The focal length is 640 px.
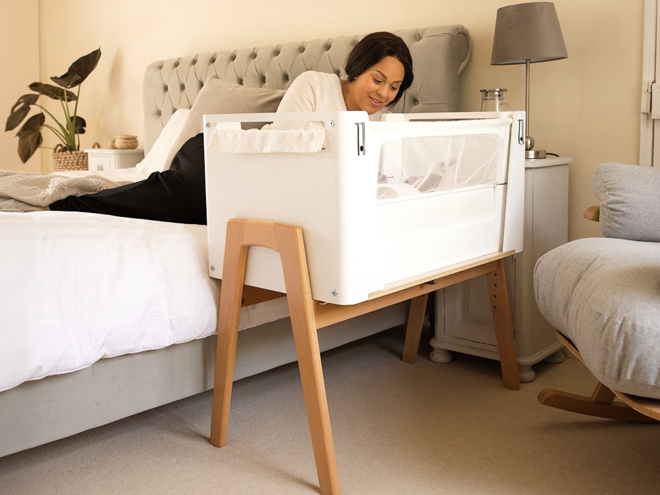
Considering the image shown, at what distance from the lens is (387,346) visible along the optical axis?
7.06 ft

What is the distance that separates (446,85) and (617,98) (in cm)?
51

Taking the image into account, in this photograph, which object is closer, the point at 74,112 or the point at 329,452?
the point at 329,452

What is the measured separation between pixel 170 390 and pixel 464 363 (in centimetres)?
94

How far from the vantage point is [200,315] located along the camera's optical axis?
1412 millimetres

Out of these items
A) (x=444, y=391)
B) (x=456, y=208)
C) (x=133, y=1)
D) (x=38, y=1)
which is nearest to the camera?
(x=456, y=208)

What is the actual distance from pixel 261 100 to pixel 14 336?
1.25m

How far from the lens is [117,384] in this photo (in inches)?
53.2

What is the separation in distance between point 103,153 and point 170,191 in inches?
70.8

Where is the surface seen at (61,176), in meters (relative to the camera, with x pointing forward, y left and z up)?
(1.95, 0.81, 0.21)

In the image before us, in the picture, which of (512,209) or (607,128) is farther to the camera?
(607,128)

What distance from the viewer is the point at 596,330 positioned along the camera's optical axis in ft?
3.35

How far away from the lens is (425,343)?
86.7 inches

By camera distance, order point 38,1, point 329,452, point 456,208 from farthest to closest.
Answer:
point 38,1
point 456,208
point 329,452

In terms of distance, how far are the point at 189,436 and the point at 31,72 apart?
11.5 ft

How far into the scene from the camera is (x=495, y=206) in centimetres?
158

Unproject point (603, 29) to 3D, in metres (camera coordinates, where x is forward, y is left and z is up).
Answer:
(1.91, -0.82, 0.65)

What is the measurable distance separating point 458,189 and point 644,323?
1.82 feet

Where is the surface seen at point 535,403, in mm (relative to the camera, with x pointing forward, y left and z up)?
(1652, -531, -402)

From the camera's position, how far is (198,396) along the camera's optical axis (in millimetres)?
1744

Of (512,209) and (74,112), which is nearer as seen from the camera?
(512,209)

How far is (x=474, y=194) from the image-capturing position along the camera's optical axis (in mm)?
1477

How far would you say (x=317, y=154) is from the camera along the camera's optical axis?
1154 mm
